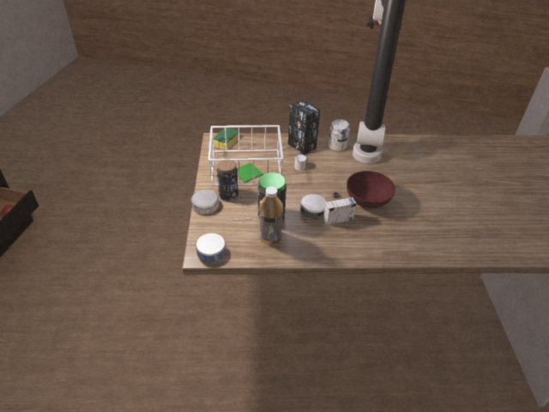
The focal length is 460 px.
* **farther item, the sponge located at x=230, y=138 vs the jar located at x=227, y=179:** the sponge
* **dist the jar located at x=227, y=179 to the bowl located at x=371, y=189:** 48cm
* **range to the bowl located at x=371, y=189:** 153cm
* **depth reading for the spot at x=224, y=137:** 169cm
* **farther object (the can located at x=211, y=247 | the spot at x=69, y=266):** the spot at x=69, y=266
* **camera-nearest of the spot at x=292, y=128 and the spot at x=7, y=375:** the spot at x=292, y=128
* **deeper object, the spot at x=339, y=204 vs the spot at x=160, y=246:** the spot at x=160, y=246
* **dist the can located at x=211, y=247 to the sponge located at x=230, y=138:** 53cm
